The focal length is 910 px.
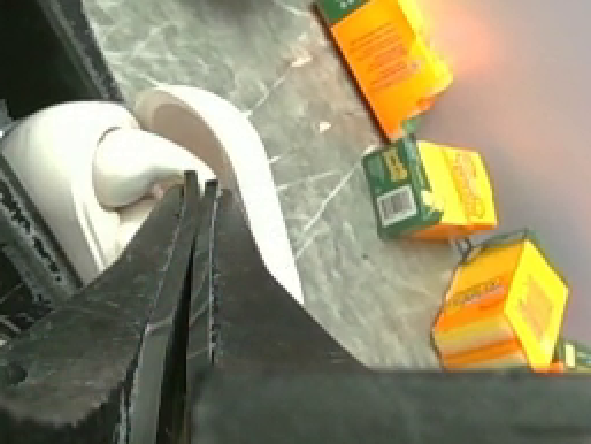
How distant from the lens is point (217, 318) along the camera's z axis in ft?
0.30

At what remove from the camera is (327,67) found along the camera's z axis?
0.80 meters

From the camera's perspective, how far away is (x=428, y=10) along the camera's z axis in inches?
32.83

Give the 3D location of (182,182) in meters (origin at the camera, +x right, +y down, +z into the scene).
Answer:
(-0.019, -0.007, 0.148)

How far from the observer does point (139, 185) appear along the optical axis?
5.83 inches

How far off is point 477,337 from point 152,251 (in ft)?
2.21

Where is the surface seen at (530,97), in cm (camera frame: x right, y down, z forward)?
(20.8, -11.2, 81.7)

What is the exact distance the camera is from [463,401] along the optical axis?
1.36 inches

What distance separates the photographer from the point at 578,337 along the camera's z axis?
879 mm

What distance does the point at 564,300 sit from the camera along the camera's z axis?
2.686 ft

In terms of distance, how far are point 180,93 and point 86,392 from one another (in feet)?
0.29

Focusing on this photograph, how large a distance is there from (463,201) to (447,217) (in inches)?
1.42

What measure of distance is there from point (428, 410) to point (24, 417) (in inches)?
0.78

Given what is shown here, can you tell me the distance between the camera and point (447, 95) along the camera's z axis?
2.814 feet

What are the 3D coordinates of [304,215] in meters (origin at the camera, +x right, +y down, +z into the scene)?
(0.006, -0.007, 0.715)

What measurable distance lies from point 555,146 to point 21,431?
819 millimetres

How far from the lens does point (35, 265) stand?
0.14m

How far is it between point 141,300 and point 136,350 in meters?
0.01
